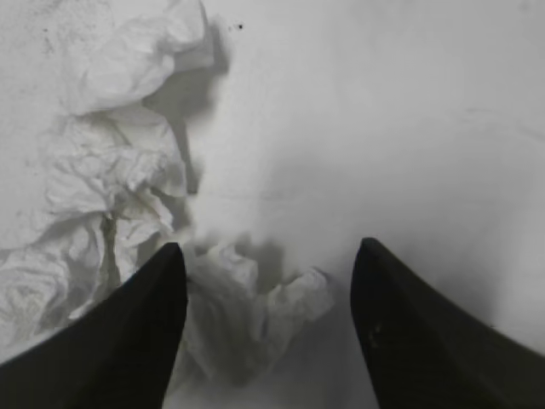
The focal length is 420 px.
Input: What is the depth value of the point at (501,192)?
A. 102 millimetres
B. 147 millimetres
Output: B
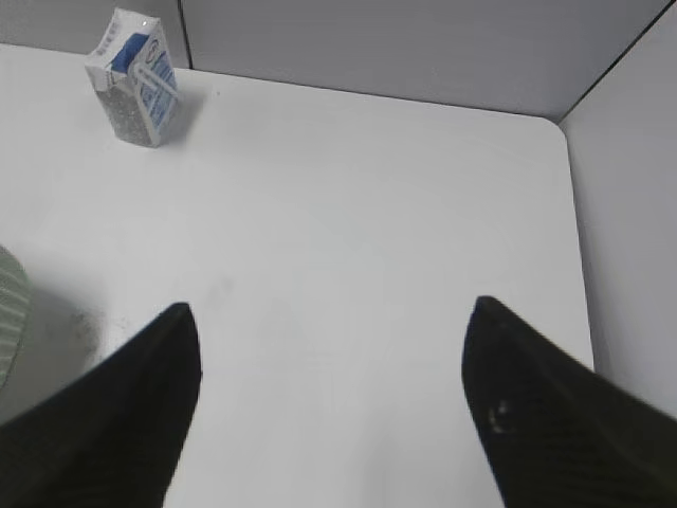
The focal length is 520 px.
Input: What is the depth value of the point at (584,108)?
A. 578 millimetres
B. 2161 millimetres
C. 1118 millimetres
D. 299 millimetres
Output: A
